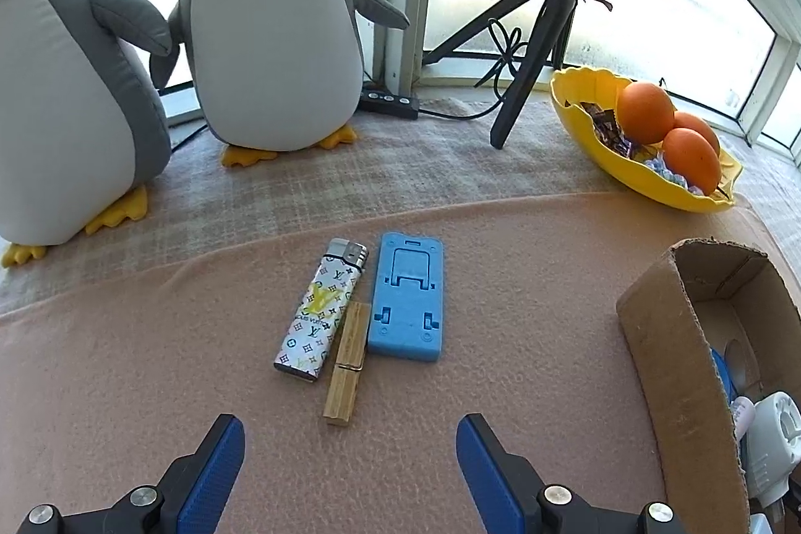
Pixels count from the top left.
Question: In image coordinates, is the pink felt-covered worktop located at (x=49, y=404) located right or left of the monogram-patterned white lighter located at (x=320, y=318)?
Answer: left

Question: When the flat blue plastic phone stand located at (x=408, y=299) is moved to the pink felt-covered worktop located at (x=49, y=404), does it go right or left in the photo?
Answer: left

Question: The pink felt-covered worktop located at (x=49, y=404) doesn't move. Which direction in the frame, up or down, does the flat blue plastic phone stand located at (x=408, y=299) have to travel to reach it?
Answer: down

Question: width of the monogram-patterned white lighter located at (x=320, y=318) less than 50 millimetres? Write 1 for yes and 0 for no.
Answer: 1

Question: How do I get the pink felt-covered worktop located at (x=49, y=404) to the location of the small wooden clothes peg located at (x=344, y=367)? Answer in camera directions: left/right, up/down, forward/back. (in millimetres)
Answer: right: 176 millimetres; up: 28 millimetres; forward: 2 millimetres

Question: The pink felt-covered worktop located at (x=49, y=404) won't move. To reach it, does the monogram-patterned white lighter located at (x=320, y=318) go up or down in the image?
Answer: down

